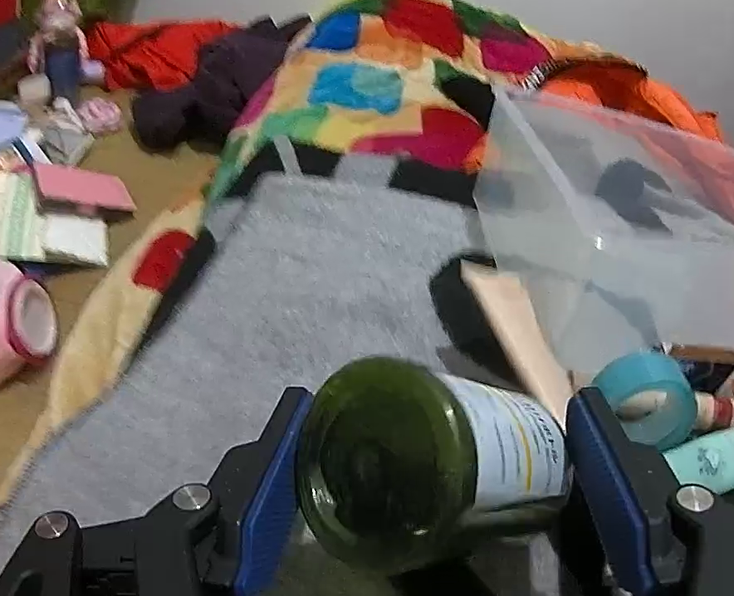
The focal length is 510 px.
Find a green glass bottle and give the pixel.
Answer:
(429, 472)

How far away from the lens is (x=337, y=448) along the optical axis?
0.100 metres

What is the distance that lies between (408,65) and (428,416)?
2.414ft

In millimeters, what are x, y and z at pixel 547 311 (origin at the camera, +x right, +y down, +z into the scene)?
(67, 6, 182)

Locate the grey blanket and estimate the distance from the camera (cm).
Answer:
(313, 298), 21.3 cm

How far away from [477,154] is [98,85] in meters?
0.928

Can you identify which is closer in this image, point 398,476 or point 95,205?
point 398,476

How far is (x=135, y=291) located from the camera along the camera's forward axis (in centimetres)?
41.8

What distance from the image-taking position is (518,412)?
0.331ft

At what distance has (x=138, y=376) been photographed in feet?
0.566

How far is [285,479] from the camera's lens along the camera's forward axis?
0.307ft

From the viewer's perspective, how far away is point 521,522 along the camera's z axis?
0.098m

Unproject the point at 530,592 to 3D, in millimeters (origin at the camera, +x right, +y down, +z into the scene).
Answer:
(43, 85, 123)

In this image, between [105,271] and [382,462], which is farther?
[105,271]

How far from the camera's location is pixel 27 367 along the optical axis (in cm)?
44.4

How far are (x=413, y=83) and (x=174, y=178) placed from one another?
395 millimetres

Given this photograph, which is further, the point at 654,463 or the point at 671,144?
the point at 671,144

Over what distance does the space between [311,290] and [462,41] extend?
0.761 meters

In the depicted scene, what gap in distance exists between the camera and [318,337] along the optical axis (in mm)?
196
